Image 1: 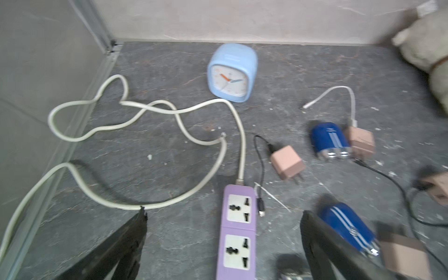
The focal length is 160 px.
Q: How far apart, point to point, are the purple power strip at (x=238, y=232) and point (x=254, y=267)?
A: About 1.6 inches
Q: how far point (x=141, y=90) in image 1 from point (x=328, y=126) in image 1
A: About 15.8 inches
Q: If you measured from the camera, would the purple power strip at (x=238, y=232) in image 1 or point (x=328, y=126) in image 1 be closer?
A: The purple power strip at (x=238, y=232) in image 1
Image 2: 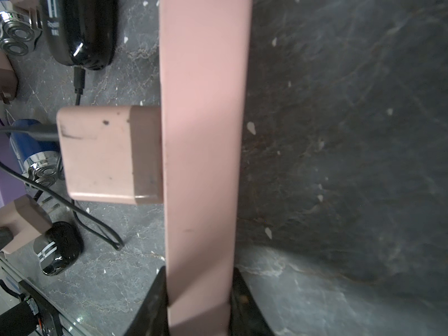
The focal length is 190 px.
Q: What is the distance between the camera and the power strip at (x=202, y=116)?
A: About 2.2 inches
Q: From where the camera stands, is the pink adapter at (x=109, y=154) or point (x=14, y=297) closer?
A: The pink adapter at (x=109, y=154)
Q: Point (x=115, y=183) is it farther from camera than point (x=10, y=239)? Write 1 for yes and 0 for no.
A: 0
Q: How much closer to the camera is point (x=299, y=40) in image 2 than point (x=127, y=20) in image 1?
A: 13.2 inches
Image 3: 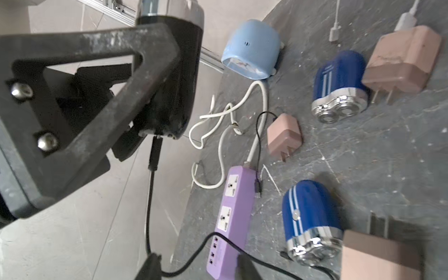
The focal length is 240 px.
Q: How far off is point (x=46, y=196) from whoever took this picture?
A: About 3.3 inches
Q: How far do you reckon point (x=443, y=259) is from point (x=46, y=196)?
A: About 9.1 inches
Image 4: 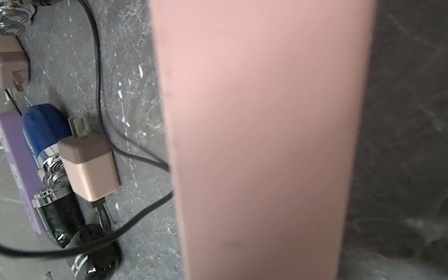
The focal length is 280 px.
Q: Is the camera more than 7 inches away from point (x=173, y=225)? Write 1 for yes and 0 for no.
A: 1
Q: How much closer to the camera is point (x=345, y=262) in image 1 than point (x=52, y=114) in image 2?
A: 5.3 inches
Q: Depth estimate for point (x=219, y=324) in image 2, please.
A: About 3.0 inches
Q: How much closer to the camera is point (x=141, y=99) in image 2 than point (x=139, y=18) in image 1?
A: 11.3 inches
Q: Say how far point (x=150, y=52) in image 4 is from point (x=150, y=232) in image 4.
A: About 5.5 inches
